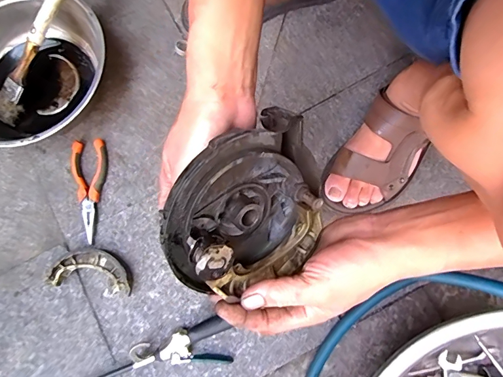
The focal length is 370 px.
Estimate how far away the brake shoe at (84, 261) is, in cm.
53.2
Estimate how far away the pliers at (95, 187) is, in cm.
56.0
